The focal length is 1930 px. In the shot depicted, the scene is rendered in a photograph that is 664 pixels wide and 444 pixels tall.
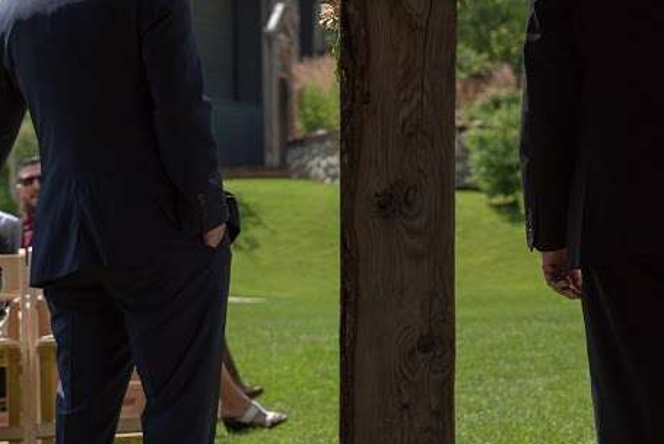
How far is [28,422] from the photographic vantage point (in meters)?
10.1

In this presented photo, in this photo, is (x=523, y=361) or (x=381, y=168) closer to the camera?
(x=381, y=168)

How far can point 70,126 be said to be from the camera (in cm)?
517

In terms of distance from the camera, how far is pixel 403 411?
13.5ft

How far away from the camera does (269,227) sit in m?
34.7

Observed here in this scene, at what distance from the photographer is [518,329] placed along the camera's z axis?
1872 cm

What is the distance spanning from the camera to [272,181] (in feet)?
132

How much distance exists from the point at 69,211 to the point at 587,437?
5097 millimetres

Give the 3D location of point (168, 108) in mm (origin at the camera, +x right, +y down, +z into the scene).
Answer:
(-428, -296, 5042)

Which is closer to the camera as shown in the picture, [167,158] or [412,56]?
[412,56]

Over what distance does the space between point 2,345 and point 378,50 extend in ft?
20.8

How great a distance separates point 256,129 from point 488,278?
14.2 metres

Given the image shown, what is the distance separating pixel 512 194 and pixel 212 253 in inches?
1239

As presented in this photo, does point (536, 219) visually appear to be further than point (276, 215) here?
No

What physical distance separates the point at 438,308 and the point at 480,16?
48.0m

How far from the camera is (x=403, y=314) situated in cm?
410

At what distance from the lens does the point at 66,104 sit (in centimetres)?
517

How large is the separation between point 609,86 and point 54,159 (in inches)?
59.6

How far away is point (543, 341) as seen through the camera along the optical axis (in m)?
17.1

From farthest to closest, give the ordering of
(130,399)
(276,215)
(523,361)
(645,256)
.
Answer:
(276,215)
(523,361)
(130,399)
(645,256)

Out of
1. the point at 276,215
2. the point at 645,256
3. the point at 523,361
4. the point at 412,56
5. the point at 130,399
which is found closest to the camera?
the point at 412,56

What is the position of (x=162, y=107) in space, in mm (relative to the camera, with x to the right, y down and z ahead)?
(-444, -300, 5049)

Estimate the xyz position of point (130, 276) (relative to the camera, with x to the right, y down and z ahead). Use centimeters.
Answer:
(-53, 15, 512)
